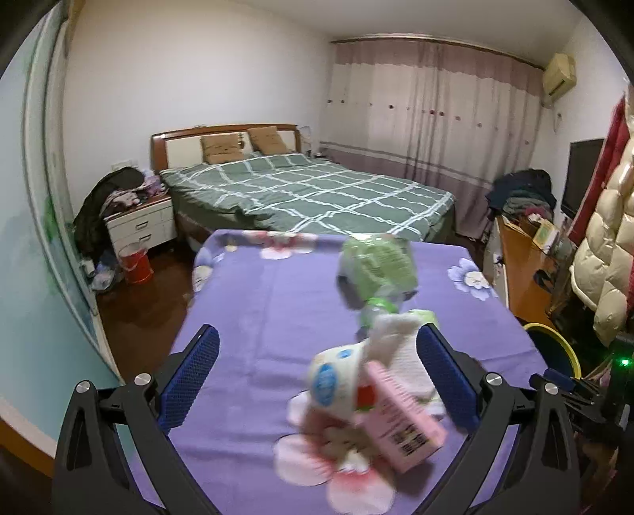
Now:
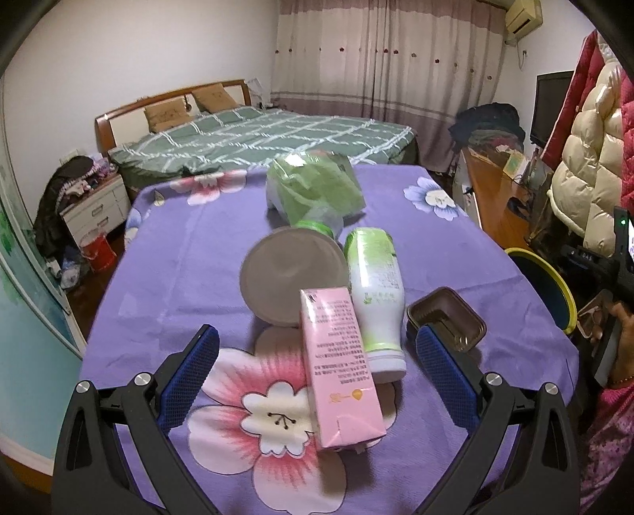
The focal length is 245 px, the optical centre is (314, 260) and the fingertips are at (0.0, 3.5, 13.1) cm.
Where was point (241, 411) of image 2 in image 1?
[321, 439]
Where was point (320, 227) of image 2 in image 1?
[387, 305]
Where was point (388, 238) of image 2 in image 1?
[435, 318]
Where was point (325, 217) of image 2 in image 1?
[391, 296]
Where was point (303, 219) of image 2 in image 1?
[374, 296]
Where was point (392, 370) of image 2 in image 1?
[435, 415]
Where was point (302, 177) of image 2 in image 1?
[373, 257]
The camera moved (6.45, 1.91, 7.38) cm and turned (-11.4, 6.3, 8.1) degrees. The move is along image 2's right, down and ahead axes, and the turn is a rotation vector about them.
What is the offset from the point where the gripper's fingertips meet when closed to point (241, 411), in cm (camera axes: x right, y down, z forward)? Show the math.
Same point in image 1: (321, 439)
Lens distortion: too large to triangulate
Depth by eye ≈ 16.1 cm
Right of the camera ≈ -5.8 cm
Down from the camera ≈ 12.0 cm
Offset = (right, down, depth) − fingertips = (-5.8, 12.0, 16.1) − (0.0, 3.5, 13.1) = (-5.8, 8.5, 3.0) cm
Would closing now pinch that exact spot? no
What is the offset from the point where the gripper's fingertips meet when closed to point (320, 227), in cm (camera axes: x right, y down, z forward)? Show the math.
Same point in image 1: (387, 305)
Lens distortion: too large to triangulate
Depth by eye ≈ 26.5 cm
Right of the camera = (x − centre x) × depth / focal length = (320 − 314) × 26.5 / 245 = 0.6 cm
Down from the camera = (y − centre y) × depth / focal length = (227 − 260) × 26.5 / 245 = -3.6 cm
Offset = (right, down, depth) − fingertips = (0.6, -3.6, 26.5) − (0.0, 3.5, 13.1) = (0.6, -7.1, 13.4) cm
Would closing now pinch that exact spot? no
